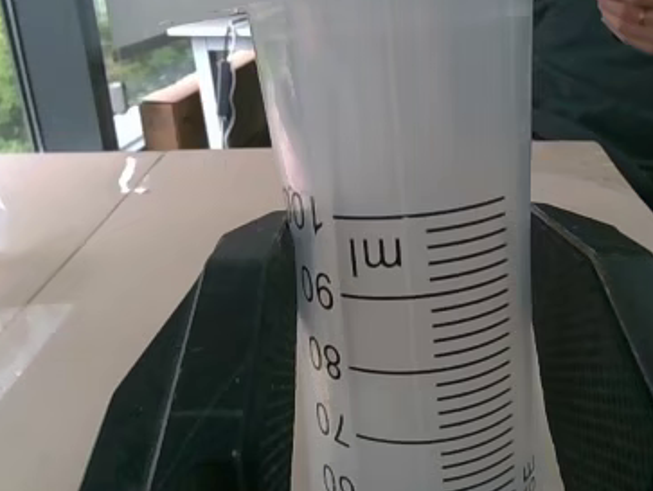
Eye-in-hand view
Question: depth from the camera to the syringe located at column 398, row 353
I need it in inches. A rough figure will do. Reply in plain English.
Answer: The range from the camera to the syringe located at column 398, row 353 is 4 in.

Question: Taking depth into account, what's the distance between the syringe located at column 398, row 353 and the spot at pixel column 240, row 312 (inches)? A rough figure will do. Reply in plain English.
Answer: The estimated distance from the spot at pixel column 240, row 312 to the syringe located at column 398, row 353 is 1 in.

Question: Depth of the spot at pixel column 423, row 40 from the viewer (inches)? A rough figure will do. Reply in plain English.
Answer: The estimated depth of the spot at pixel column 423, row 40 from the camera is 3 in.

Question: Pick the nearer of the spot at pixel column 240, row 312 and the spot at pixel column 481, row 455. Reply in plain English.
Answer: Comparing the spot at pixel column 240, row 312 with the spot at pixel column 481, row 455, the nearer to the camera is the spot at pixel column 240, row 312.

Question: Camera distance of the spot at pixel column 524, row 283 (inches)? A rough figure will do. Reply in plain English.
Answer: The spot at pixel column 524, row 283 is at a depth of 4 in.

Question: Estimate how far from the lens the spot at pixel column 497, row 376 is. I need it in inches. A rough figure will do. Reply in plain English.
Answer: Along the camera's viewing axis, the spot at pixel column 497, row 376 is 4 in out.

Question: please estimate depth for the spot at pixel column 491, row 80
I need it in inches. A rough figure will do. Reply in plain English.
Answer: In this image, the depth of the spot at pixel column 491, row 80 is roughly 3 in.

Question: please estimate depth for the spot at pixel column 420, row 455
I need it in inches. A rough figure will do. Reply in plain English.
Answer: Along the camera's viewing axis, the spot at pixel column 420, row 455 is 4 in out.

